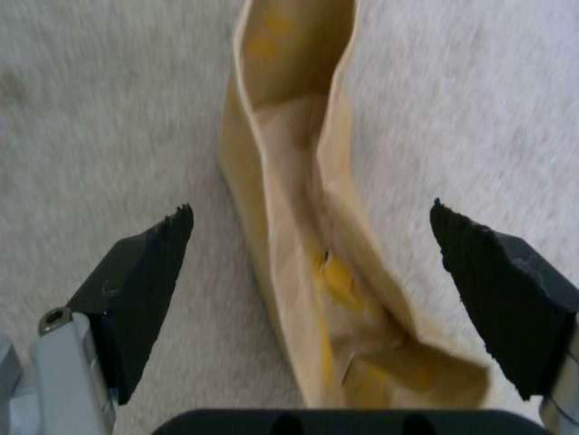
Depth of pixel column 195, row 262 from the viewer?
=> Around 14.8 cm.
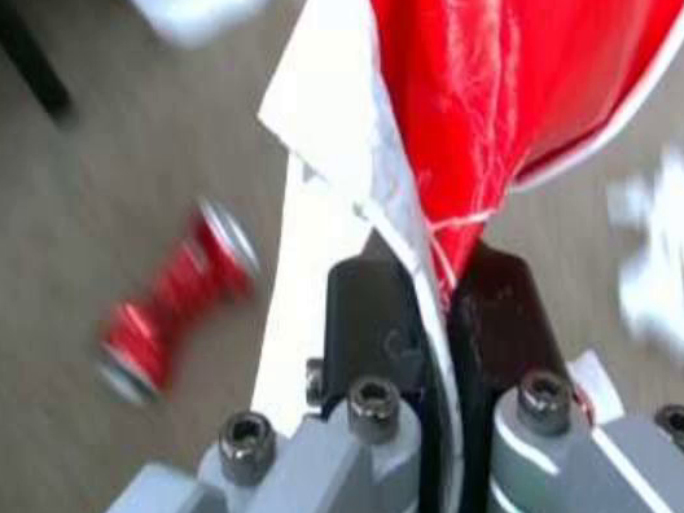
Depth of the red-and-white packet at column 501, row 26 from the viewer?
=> Around 10.6 cm.
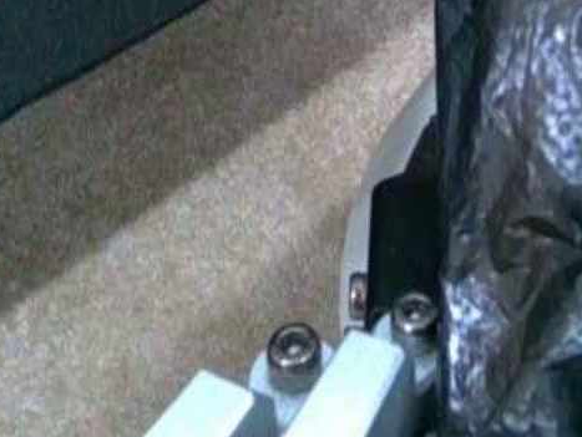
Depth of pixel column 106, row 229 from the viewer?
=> Around 41.7 cm.
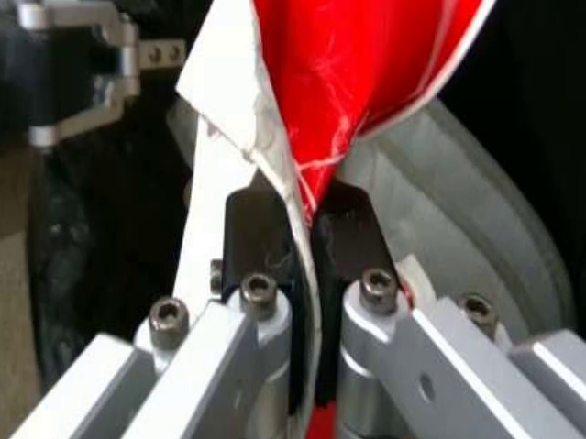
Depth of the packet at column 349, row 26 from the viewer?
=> Around 11.2 cm.
